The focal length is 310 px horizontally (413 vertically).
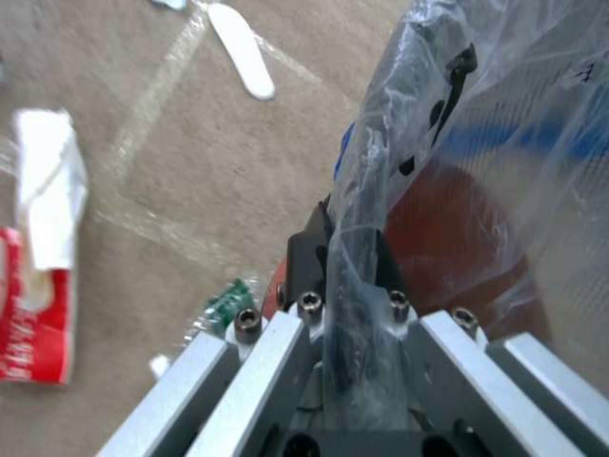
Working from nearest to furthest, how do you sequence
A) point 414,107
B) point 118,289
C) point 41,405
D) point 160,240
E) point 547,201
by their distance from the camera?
point 414,107
point 547,201
point 41,405
point 118,289
point 160,240

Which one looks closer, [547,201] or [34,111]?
[547,201]

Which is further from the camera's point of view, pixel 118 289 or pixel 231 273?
pixel 231 273

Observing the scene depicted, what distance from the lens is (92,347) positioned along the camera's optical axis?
0.404m

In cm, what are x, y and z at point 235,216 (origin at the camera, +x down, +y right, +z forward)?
(-1.6, -13.3, 58.8)

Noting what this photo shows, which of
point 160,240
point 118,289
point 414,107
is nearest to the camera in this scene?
point 414,107

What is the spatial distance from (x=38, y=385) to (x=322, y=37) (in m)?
0.991

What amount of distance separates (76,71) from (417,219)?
2.127ft

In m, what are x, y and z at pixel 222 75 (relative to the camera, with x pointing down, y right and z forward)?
(-0.271, -0.195, 0.734)

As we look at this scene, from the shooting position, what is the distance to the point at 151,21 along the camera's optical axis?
701mm

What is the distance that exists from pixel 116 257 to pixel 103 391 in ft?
0.477

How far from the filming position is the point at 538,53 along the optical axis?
0.453 ft

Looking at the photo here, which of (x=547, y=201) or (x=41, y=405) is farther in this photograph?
(x=41, y=405)

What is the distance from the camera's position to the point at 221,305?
17.66 inches

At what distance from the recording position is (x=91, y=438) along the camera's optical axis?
0.367m

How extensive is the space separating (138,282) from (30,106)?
0.942 feet

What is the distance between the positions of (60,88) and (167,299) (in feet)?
1.141

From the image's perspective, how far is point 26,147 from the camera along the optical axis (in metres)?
0.412

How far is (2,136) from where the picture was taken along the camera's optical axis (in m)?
0.457

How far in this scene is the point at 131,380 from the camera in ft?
1.340

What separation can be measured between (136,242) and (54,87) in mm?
264

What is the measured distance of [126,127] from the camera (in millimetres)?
559

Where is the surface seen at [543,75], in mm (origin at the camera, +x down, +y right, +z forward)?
(-54, 113, 145)
